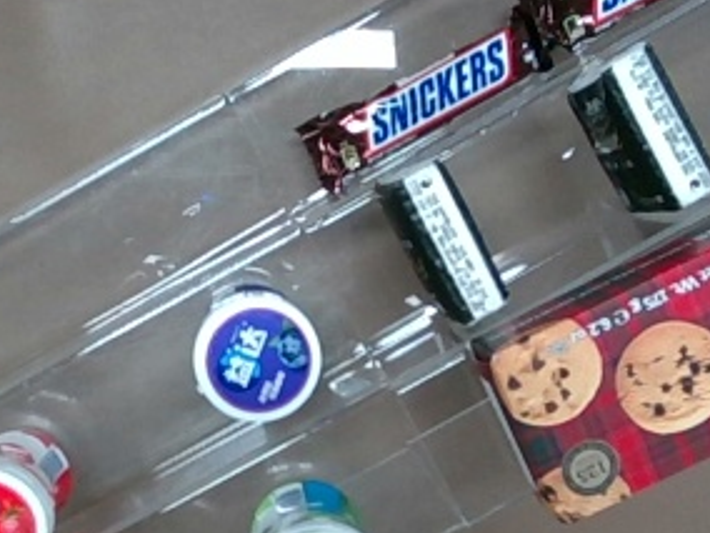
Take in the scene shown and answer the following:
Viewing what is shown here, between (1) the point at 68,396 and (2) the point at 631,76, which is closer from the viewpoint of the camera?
(2) the point at 631,76

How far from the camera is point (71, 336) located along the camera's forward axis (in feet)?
1.81

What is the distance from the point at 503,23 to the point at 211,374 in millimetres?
236

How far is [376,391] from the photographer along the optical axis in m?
0.52

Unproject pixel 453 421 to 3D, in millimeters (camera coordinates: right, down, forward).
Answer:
(50, 79, 507)

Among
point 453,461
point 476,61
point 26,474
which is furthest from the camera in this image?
point 453,461

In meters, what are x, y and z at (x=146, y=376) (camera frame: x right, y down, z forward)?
(-0.120, 0.063, 0.562)

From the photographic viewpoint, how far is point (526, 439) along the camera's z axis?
16.37 inches

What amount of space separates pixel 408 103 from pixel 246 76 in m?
0.14

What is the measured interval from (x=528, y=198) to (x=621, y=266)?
138 mm

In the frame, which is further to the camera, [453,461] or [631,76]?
[453,461]

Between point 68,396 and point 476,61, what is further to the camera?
point 68,396

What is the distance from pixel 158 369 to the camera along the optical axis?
0.56 meters

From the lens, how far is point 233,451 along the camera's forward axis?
0.54 meters

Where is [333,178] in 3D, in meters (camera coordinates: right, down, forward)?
(-0.010, -0.039, 0.462)

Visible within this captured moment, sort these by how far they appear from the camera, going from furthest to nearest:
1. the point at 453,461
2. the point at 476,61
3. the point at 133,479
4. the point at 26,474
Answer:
the point at 133,479, the point at 453,461, the point at 476,61, the point at 26,474

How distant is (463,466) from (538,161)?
17.9 cm

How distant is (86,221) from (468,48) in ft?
0.76

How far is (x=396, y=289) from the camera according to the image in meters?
0.58

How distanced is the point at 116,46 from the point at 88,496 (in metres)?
0.26

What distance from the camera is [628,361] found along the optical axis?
1.348ft

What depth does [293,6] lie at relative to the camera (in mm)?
561

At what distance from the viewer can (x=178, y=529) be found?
1.792ft
